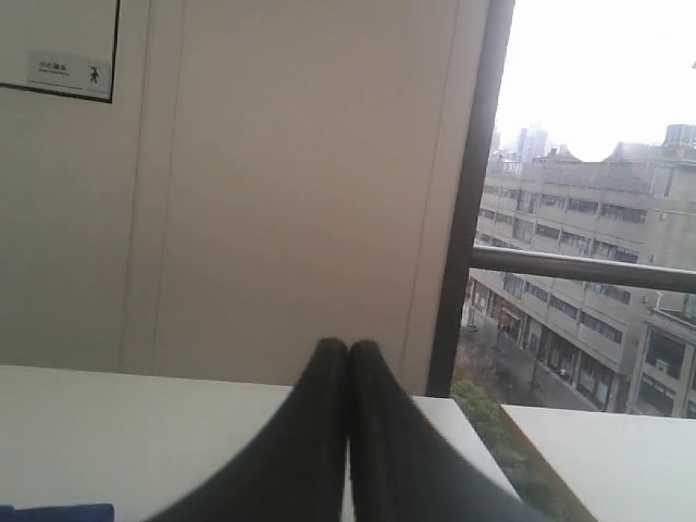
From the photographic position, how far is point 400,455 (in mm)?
74

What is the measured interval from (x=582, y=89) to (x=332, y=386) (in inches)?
42.93

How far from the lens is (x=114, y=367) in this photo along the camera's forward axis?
870mm

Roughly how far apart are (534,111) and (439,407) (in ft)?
1.99

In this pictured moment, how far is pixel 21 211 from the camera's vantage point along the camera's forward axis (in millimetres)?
814

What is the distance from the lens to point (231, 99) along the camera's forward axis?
81.6cm

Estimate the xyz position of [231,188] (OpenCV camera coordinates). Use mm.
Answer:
(-182, -80, 844)

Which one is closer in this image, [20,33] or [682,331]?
[20,33]

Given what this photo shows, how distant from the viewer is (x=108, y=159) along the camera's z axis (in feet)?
2.67

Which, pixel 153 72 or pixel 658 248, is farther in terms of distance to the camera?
pixel 658 248

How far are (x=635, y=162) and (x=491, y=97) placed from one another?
0.41 m

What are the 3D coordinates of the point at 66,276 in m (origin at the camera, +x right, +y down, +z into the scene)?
(-0.435, 0.058, 0.840)

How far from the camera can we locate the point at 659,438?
28.88 inches

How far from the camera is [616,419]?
30.83 inches

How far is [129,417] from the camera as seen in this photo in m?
0.61

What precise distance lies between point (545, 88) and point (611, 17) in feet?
0.58

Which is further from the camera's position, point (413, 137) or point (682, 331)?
point (682, 331)
